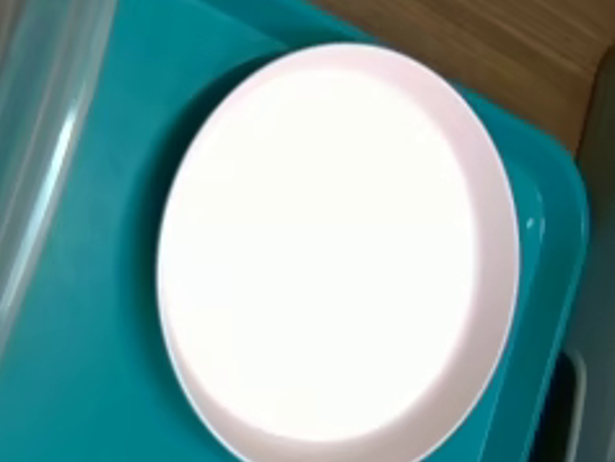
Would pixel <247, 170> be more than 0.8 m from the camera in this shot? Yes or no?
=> no
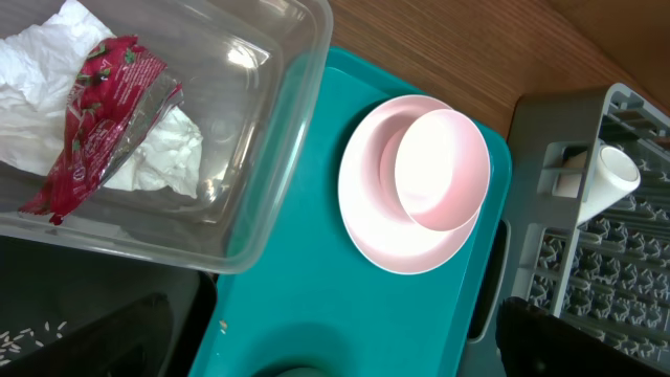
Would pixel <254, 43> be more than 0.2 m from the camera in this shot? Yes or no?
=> yes
